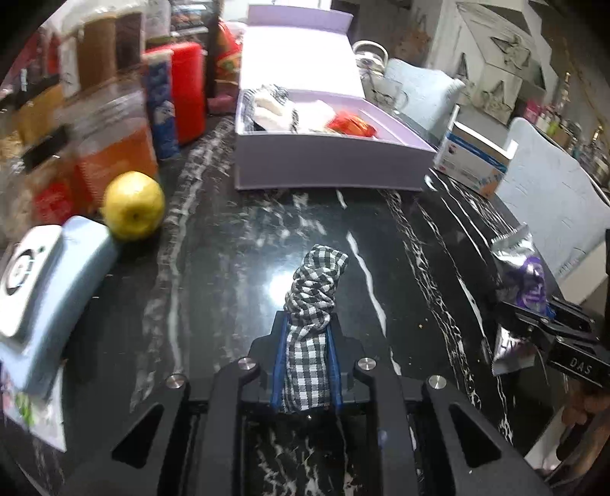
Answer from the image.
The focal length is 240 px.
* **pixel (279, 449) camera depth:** 90mm
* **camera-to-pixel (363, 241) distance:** 190mm
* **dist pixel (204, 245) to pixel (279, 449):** 146mm
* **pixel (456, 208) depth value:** 255mm
